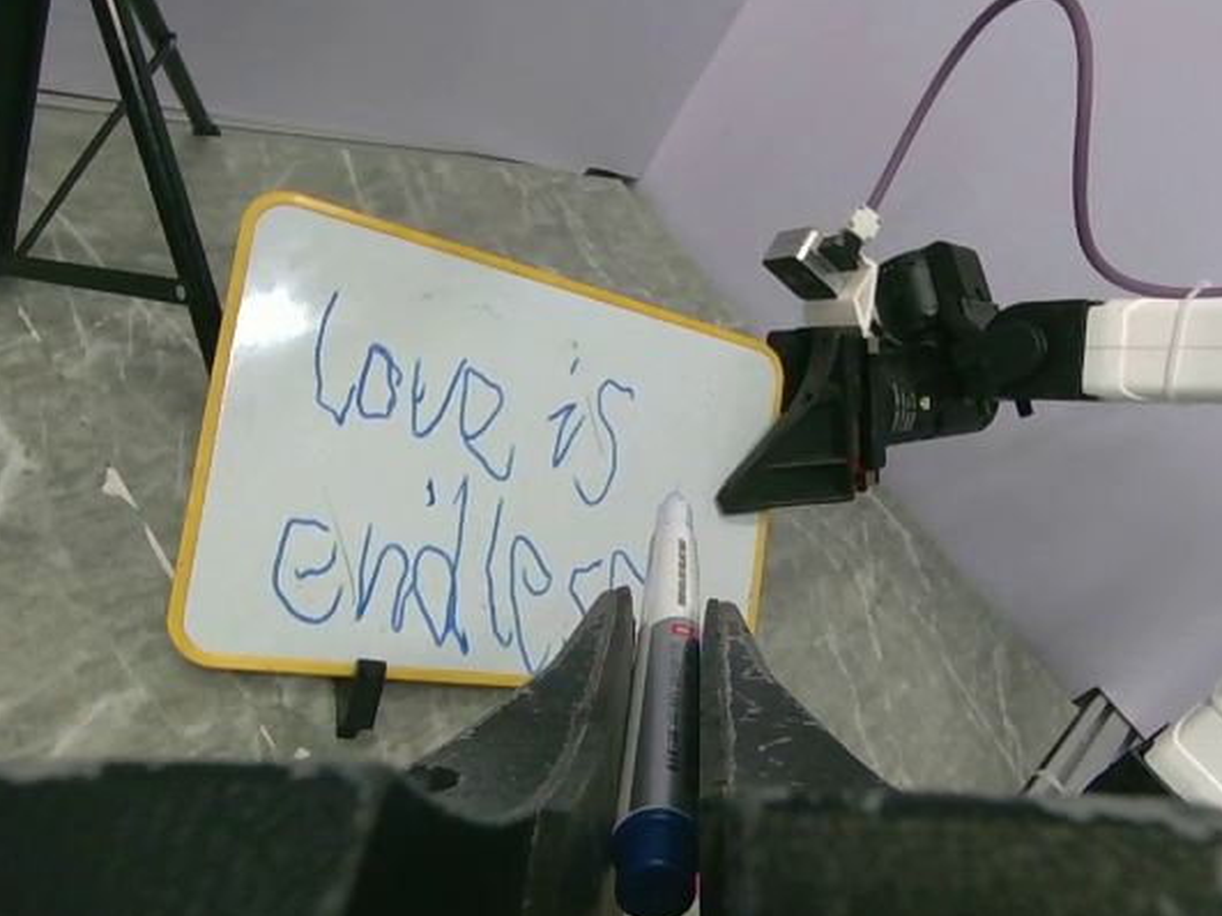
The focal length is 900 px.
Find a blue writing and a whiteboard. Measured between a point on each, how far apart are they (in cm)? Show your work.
Blue writing: pixel (295, 525), depth ≈ 39.9 cm
Whiteboard: pixel (449, 433), depth ≈ 43.9 cm
Offset in the image plane ≈ 7.2 cm
Depth offset = 43.9 - 39.9 = 4.0 cm
Total distance = sqrt(offset in the image plane^2 + depth offset^2) = sqrt(7.2^2 + 4.0^2) = 8.2 cm
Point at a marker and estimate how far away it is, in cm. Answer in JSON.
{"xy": [654, 843], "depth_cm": 4.3}
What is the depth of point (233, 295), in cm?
38.7
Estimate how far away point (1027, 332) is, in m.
0.51
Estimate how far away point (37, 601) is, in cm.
37.7
